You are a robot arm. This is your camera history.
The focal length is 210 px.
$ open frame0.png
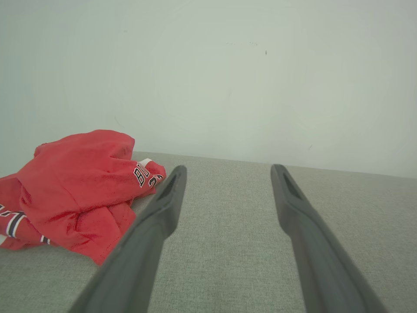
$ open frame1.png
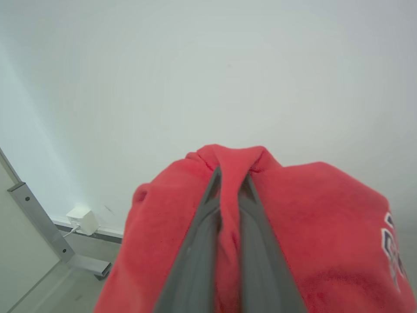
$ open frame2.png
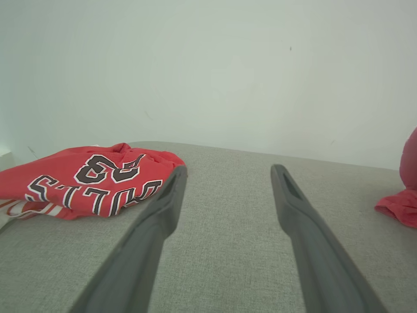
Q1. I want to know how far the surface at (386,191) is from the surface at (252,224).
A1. About 11.2 inches.

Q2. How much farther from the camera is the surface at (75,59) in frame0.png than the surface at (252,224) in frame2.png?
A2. 12.4 inches.

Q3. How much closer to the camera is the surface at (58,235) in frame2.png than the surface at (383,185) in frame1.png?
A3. 4.4 inches.

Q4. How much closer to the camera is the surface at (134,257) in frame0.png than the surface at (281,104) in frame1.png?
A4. 12.8 inches.

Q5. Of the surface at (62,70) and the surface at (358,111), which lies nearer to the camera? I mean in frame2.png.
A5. The surface at (358,111).

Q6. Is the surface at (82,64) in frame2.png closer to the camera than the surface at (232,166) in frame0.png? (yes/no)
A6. No.

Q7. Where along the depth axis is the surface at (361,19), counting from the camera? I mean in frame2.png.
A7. About 19.5 inches.

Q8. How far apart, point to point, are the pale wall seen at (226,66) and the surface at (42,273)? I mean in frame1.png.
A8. About 33.1 inches.

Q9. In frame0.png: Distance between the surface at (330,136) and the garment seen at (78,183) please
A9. About 24.9 inches.

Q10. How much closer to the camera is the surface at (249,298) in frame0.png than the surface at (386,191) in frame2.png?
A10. 6.1 inches.

